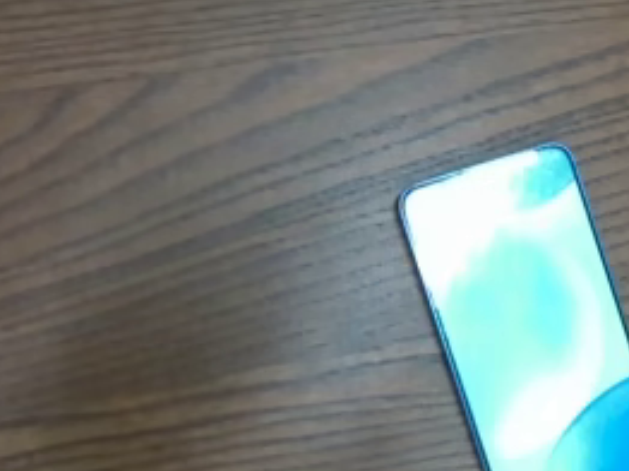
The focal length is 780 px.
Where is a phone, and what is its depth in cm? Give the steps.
Position in the image: (495, 217)
Opposite edges: (455, 378), (621, 323)
Span in pixels = √((621 − 455)² + (378 − 323)²) = 175 px
Actual span ≈ 7.3 cm
Distance = focal length × actual span ÷ span in pixels = 780 × 7.3 ÷ 175 = 32.5 cm
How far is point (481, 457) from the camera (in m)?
0.313
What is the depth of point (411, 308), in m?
0.317
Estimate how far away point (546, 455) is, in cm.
31.6
